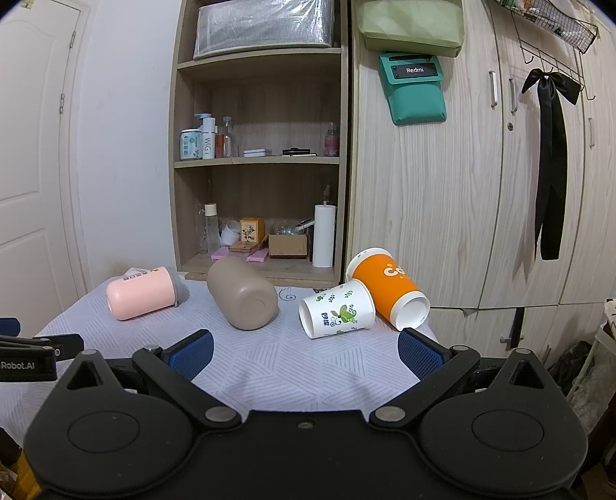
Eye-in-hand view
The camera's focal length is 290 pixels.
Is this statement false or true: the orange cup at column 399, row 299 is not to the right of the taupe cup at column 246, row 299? false
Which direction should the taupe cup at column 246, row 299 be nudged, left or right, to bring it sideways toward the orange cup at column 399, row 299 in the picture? right
